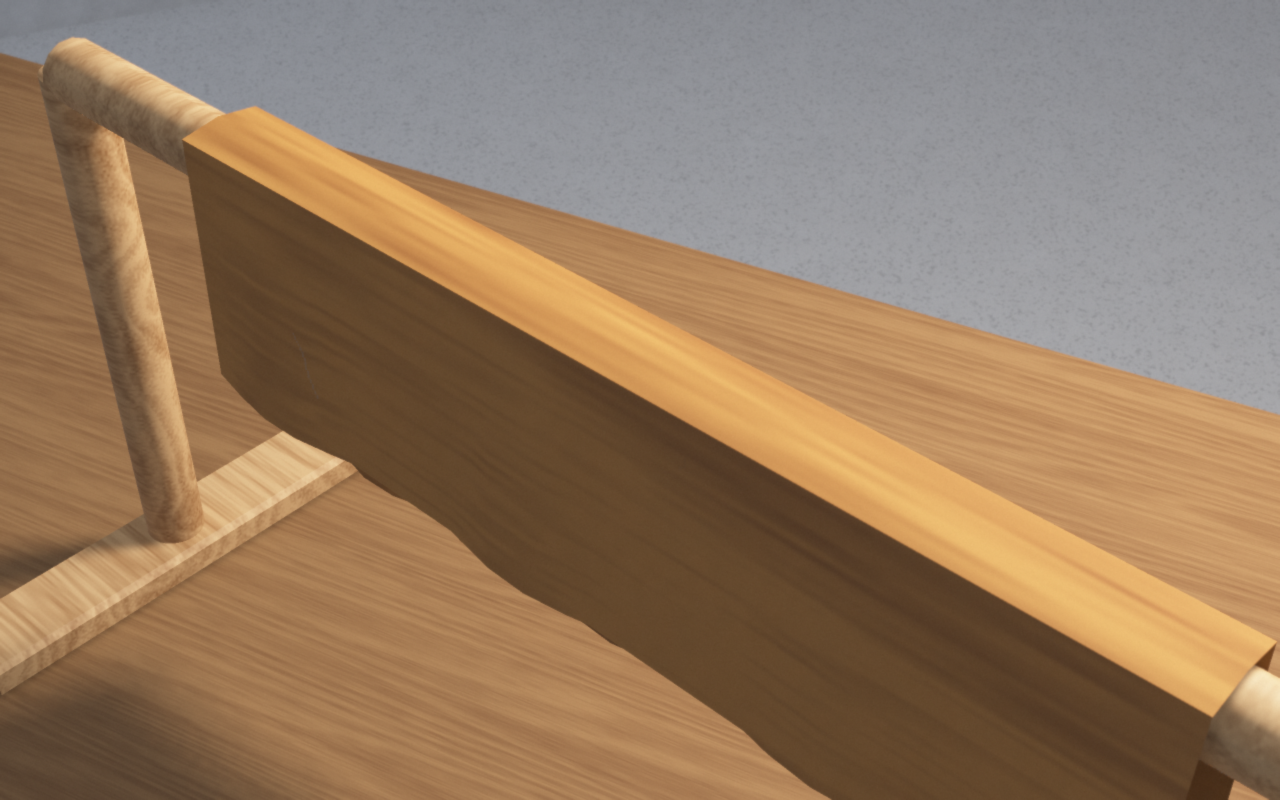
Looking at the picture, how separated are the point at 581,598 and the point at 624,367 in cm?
6.8

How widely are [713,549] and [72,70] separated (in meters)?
0.240

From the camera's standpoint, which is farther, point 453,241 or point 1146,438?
point 1146,438

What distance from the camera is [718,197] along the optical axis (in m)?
2.299

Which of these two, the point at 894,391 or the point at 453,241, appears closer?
the point at 453,241

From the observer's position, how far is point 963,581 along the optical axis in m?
0.318

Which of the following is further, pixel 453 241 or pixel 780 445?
pixel 453 241

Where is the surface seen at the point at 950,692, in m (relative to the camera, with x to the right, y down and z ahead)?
(0.059, 0.056, 0.333)

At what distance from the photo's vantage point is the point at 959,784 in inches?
13.49

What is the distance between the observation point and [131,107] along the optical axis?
18.30 inches

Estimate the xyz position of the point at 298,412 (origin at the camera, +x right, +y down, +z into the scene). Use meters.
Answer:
(-0.090, 0.003, 0.460)

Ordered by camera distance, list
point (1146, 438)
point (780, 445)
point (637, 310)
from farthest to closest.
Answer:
point (1146, 438), point (637, 310), point (780, 445)

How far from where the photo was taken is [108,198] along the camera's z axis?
0.511 m

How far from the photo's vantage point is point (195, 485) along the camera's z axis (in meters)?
0.591

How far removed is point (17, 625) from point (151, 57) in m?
2.200

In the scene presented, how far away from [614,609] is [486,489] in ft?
0.140

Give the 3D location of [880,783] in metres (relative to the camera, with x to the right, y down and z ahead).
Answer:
(0.050, 0.079, 0.359)

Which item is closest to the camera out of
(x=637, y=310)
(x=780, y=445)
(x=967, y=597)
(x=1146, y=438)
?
(x=967, y=597)

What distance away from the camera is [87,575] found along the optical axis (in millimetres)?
583

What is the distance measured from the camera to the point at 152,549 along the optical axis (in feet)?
1.944

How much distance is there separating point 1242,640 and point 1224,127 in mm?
2290

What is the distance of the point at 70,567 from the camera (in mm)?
586

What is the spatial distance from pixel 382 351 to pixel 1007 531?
16.7cm
